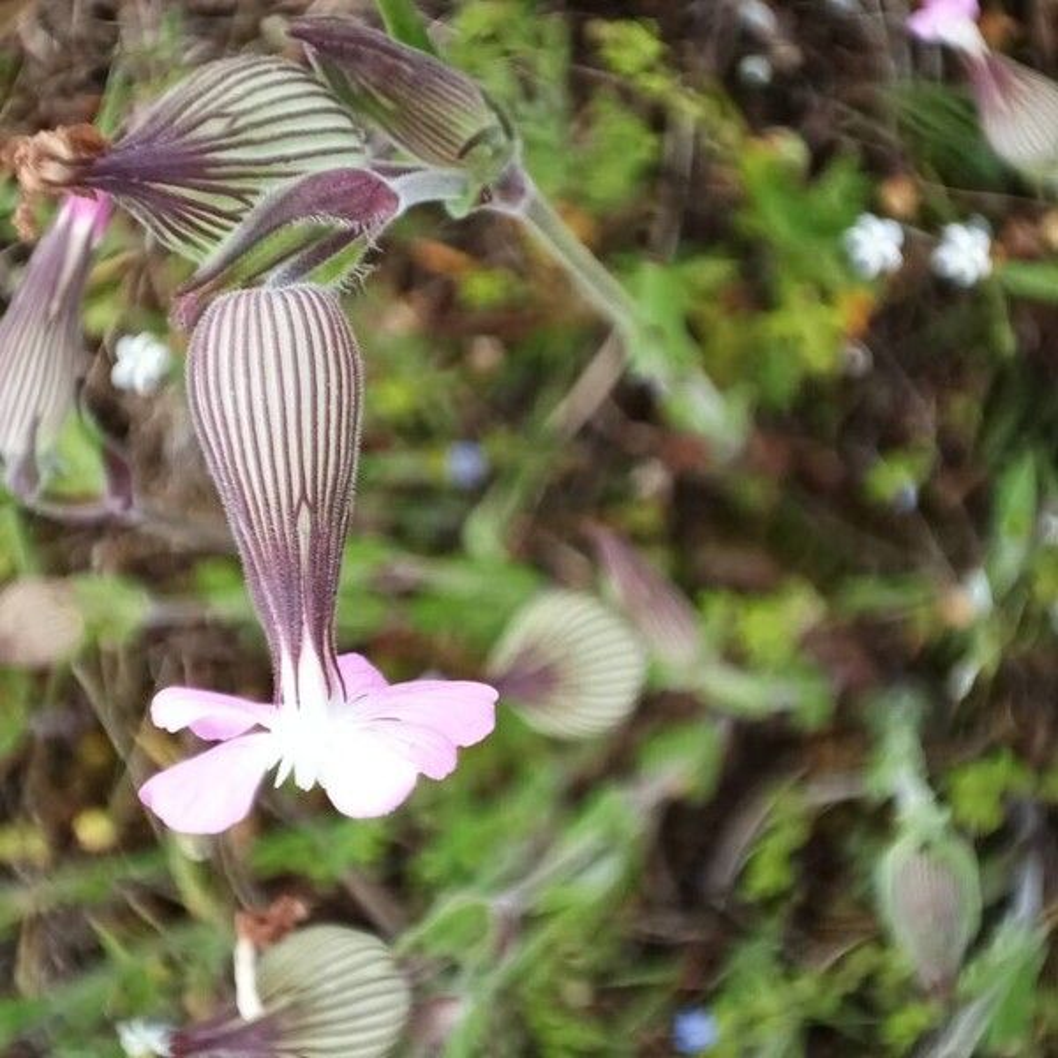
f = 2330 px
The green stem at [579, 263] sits 133 mm from the camera.
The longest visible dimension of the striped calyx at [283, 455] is 19 mm.
